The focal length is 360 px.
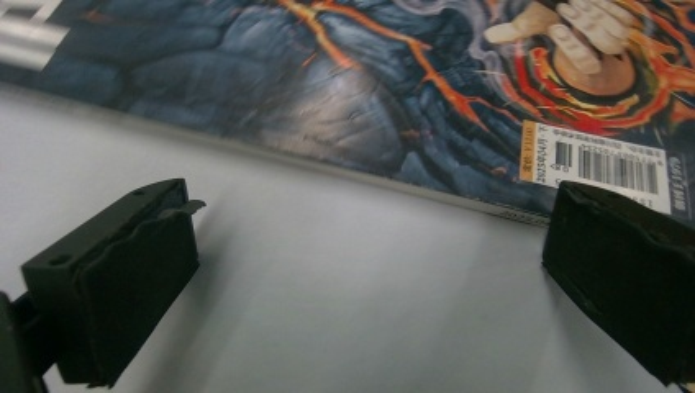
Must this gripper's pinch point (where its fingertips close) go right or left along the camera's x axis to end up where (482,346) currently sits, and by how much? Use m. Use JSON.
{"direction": "right", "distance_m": 0.026}

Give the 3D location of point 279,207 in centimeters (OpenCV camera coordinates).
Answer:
(-2.1, 0.3, 10.8)

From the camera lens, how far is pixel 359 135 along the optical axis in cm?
11.5

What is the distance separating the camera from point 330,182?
0.11 metres

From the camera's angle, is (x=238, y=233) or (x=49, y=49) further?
(x=49, y=49)

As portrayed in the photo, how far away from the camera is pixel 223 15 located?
134 millimetres

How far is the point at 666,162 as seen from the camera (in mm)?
115

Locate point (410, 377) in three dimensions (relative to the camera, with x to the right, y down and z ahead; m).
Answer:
(0.016, 0.046, 0.091)

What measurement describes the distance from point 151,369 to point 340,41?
0.389 feet

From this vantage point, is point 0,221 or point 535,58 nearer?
point 0,221

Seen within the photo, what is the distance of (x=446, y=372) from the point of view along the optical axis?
9.1cm

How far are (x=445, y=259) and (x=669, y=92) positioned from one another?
106 millimetres

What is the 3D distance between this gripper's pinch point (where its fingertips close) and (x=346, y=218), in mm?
12

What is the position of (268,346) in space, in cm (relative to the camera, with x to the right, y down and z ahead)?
(-2.1, 3.9, 9.2)

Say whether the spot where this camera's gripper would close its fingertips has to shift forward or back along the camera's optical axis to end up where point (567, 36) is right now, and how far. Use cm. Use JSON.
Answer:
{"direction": "forward", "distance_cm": 2.2}

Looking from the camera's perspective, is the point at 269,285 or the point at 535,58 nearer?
the point at 269,285

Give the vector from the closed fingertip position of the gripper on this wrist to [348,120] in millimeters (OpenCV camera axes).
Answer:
(-9, -33, 3)

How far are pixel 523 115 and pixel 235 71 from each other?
100mm

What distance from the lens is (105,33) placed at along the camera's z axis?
0.13 meters

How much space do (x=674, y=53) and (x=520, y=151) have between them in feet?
0.27

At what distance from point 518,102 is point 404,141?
44 mm

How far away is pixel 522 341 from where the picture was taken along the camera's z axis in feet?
0.31

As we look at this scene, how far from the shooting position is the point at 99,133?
0.383 ft

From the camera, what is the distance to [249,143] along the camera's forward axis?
112mm
